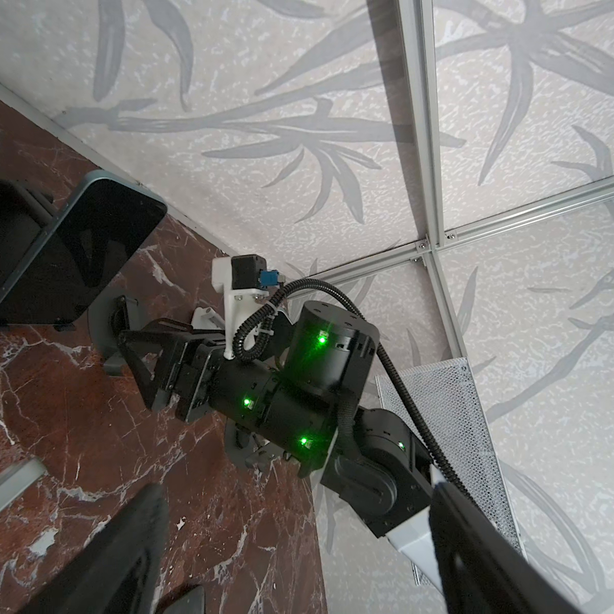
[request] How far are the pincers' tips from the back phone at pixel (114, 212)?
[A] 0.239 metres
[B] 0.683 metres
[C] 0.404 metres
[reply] A
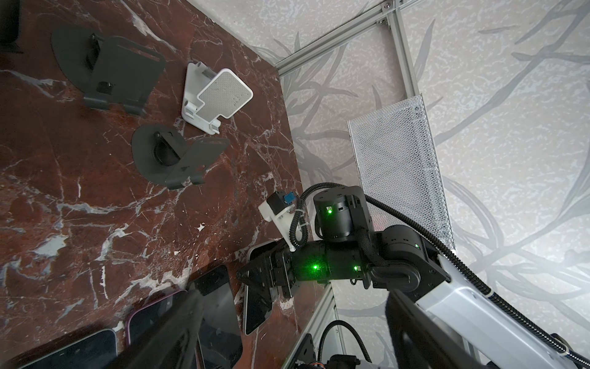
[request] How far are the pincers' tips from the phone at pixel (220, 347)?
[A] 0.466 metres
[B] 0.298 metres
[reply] B
